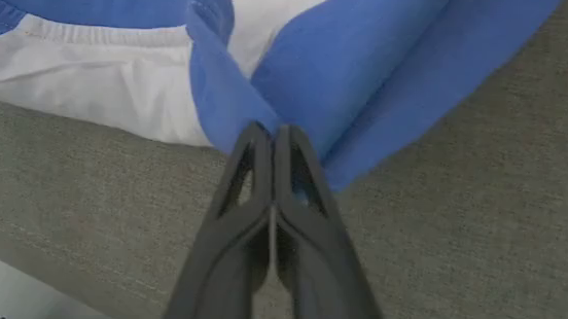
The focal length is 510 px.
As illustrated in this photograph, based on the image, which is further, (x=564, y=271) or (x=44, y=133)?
(x=44, y=133)

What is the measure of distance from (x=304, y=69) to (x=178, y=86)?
69 mm

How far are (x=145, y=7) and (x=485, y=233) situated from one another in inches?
6.03

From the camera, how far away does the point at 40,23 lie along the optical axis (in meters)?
0.201

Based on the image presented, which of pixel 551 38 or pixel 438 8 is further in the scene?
pixel 551 38

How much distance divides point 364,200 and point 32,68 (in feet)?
0.455

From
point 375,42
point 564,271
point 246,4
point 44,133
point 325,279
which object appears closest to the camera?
point 325,279

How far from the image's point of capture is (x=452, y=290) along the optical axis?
18.7 centimetres

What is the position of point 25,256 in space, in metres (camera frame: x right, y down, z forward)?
(-0.127, 0.047, 0.256)

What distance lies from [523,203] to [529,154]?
1.7cm

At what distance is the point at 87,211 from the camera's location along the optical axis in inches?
9.60

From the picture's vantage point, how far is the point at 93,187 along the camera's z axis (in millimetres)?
244

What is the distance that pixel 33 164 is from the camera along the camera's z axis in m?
0.258

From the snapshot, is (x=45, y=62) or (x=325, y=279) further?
(x=45, y=62)

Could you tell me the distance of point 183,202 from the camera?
226 mm

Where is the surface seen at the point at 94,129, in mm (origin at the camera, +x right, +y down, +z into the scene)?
(-93, -15, 246)

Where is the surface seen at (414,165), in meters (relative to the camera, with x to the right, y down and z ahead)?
(0.048, 0.002, 0.193)

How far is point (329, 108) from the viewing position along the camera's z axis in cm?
13.5

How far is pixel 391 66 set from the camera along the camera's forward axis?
144 mm

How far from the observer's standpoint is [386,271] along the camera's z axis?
0.195m

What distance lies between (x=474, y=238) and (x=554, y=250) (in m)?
0.025

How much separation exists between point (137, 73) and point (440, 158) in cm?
12.0

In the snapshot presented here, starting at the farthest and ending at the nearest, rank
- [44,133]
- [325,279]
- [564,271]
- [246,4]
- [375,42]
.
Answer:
[44,133] > [246,4] > [564,271] > [375,42] > [325,279]
